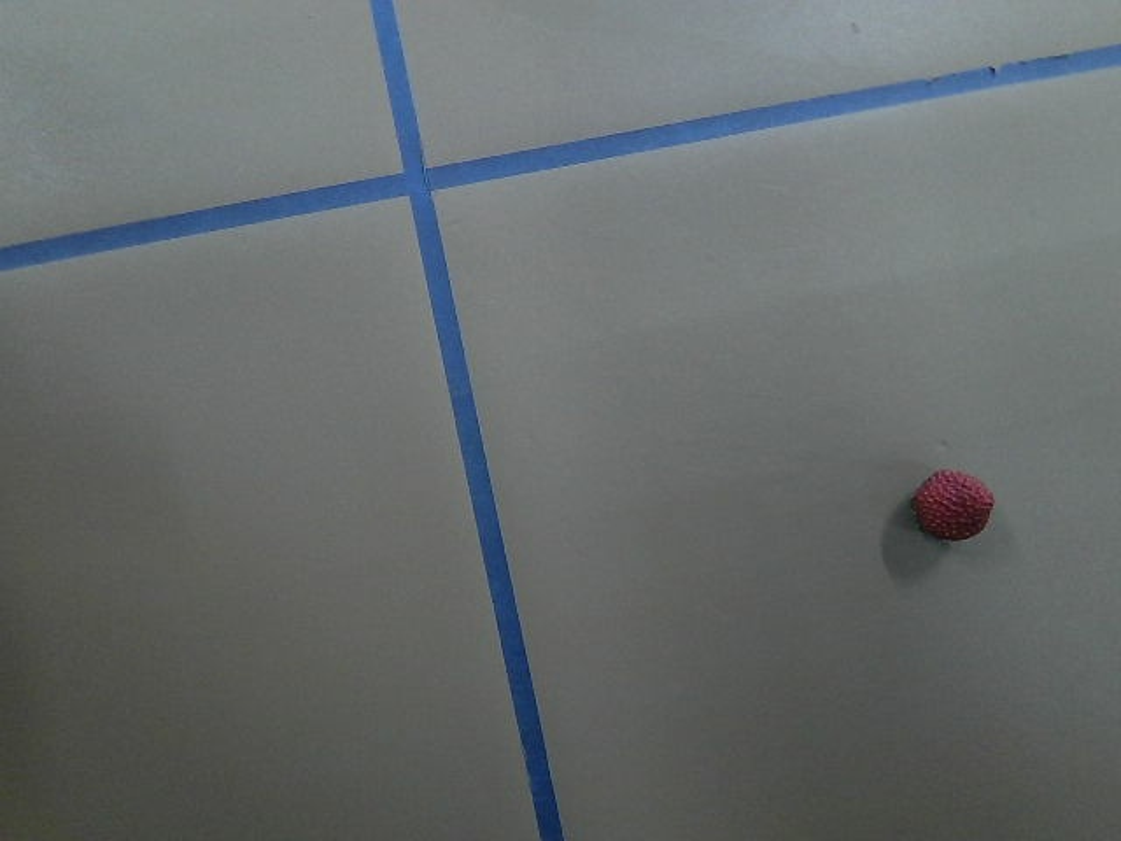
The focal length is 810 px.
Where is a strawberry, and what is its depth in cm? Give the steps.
Location: (951, 503)
Edges: (936, 537), (968, 474)
Apparent size = sqrt((968 - 936)^2 + (537 - 474)^2) = 71 px
Physical size: about 2.9 cm
Depth = focal length * physical size / apparent size = 810 * 2.9 / 71 = 33.1 cm
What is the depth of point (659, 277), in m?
0.357
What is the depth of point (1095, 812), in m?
0.365
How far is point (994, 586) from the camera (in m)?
0.365
